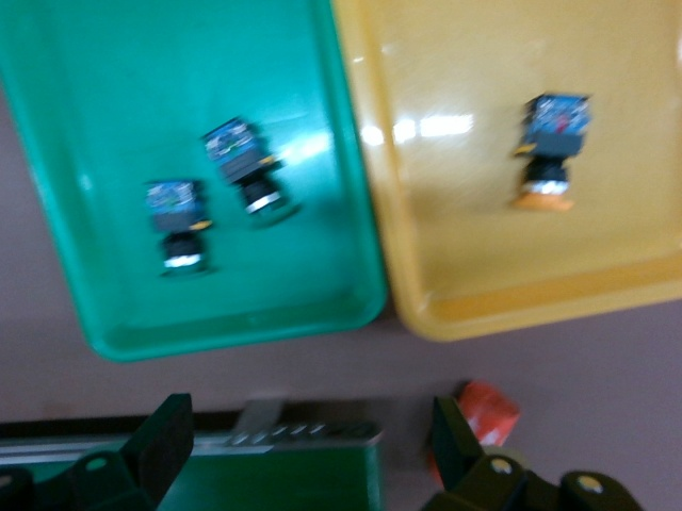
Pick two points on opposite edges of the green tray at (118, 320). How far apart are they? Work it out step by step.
True size: about 25.0 cm
Edge pixels: (37, 185), (357, 138)
Apparent size = sqrt((357 - 37)^2 + (185 - 138)^2) = 323 px
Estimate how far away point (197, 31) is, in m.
0.307
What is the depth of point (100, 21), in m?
0.310
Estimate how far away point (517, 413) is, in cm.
33.5
